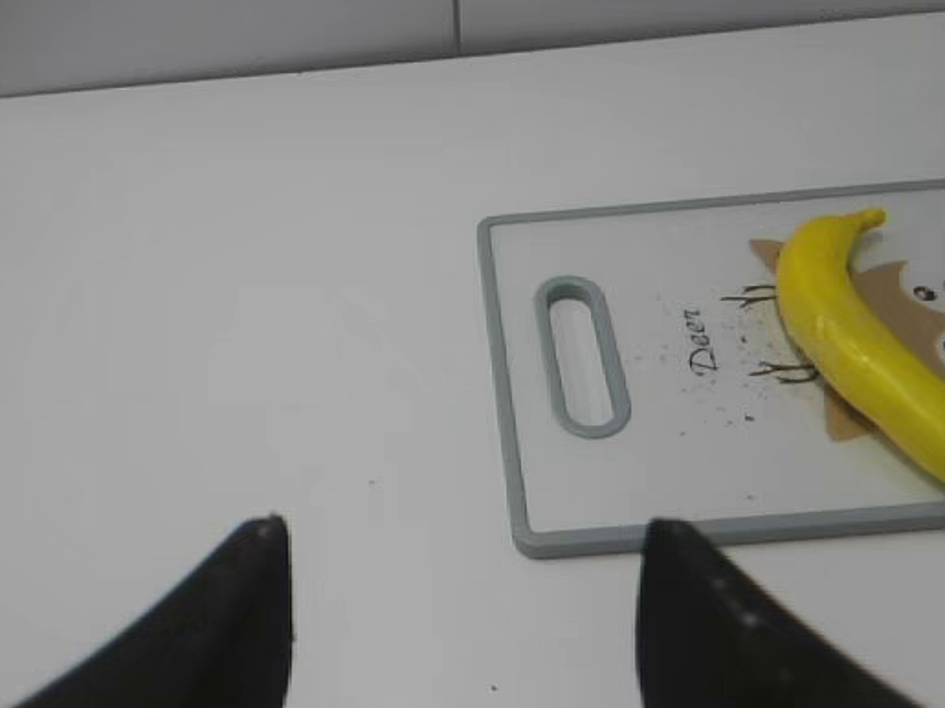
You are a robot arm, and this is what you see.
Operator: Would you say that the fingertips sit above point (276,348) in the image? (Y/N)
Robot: N.
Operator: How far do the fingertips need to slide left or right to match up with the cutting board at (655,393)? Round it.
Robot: My estimate is 10 centimeters right.
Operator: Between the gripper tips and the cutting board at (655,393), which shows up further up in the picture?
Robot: The cutting board at (655,393) is further up in the picture.
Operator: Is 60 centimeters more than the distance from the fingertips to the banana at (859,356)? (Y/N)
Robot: Y
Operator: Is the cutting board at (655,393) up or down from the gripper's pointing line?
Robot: It's down in the gripper's frame.
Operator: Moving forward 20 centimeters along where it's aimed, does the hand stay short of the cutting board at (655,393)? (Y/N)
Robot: Y
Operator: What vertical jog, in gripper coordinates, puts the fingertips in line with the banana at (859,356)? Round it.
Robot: Shift 8 centimeters down.
